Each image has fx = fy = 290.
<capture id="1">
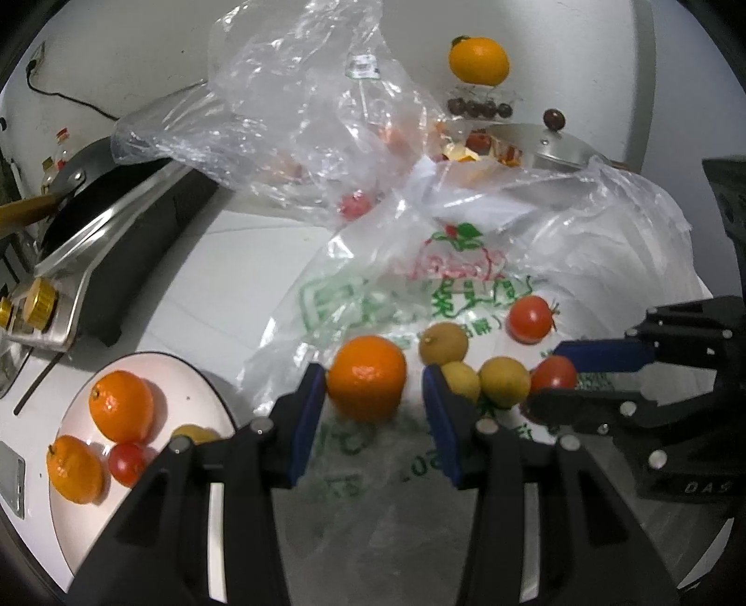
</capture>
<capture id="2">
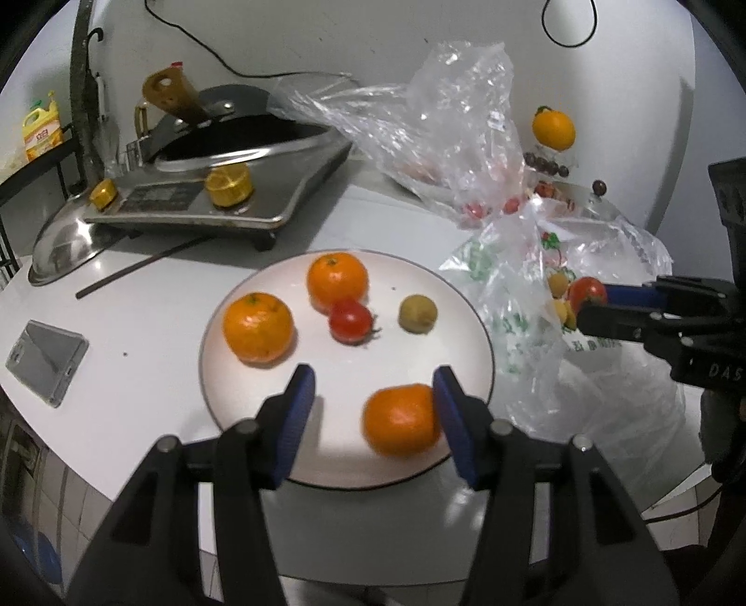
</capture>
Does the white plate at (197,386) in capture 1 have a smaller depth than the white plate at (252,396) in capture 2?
Yes

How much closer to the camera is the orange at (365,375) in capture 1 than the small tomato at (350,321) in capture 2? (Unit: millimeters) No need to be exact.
63 mm

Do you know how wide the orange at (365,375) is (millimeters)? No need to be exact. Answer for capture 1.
33 mm

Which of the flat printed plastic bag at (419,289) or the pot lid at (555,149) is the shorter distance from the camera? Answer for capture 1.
The flat printed plastic bag

